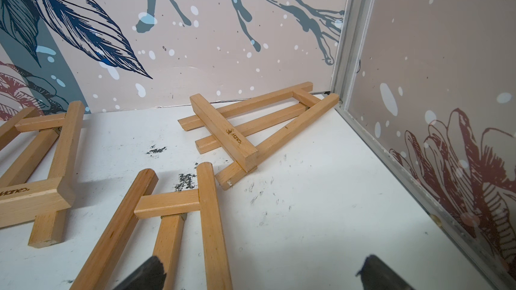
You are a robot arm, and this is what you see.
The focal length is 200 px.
fingertips to the wooden ledge bar at (173, 203) (inches) = 5.7
left/right shift for the small wooden easel at (227, 137) (inches) = 1.9 to the left
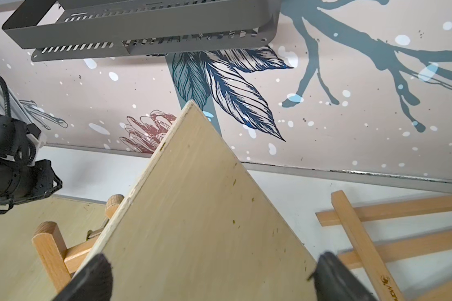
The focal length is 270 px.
fingertips to the plywood board at (214, 266) (inches) = 5.6
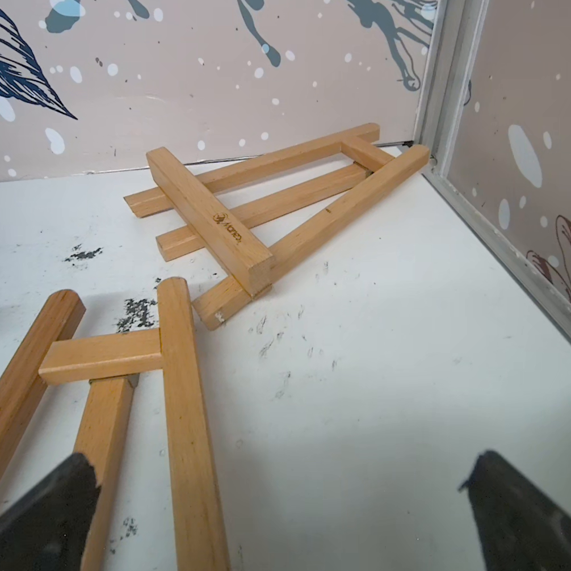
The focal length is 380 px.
fingertips to the small wooden easel at (216, 227) (inches) = 7.3
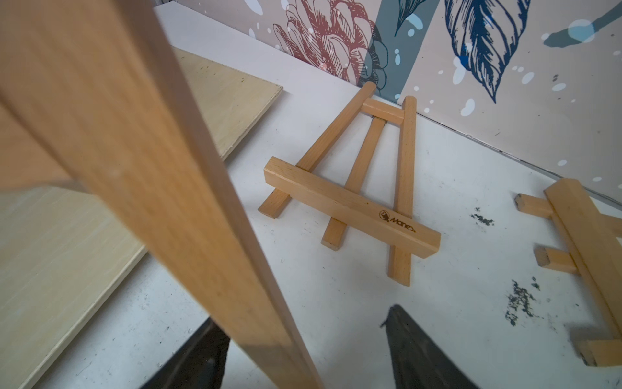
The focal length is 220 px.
fingertips to the small wooden easel at (392, 226) (inches) = 5.7
